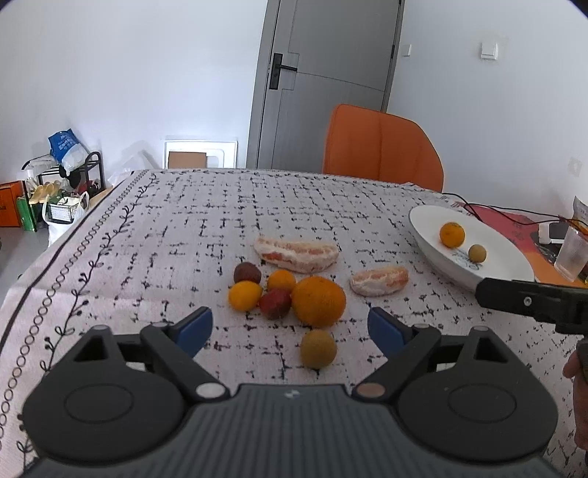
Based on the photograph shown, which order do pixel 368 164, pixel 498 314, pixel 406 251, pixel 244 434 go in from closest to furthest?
pixel 244 434 < pixel 498 314 < pixel 406 251 < pixel 368 164

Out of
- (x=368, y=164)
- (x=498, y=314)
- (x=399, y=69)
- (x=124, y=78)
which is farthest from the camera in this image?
(x=399, y=69)

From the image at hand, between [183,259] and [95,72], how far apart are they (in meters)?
1.766

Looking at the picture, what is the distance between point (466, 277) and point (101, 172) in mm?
1928

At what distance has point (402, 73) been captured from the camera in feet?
4.492

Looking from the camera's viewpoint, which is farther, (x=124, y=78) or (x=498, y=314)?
(x=124, y=78)

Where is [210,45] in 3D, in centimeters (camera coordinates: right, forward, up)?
(-46.9, 121.0, 115.0)

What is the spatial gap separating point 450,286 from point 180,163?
1597 mm

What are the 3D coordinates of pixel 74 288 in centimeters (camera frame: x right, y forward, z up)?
(-19.3, 18.4, -3.8)

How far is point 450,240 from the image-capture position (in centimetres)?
33.9

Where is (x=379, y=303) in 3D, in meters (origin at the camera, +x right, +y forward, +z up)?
(0.080, 0.240, -0.053)

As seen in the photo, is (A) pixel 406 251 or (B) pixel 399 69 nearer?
(A) pixel 406 251

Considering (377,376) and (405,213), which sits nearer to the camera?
(377,376)

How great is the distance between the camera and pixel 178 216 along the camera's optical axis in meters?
0.320

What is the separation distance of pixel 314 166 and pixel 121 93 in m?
1.349

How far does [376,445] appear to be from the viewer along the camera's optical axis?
0.041 m

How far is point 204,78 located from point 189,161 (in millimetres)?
520

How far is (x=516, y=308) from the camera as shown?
11.5 cm

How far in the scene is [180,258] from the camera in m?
0.244

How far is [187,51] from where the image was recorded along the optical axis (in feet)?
3.940

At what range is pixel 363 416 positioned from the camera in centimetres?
5.0

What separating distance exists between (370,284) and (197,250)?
0.167 metres

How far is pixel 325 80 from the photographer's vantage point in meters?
1.447
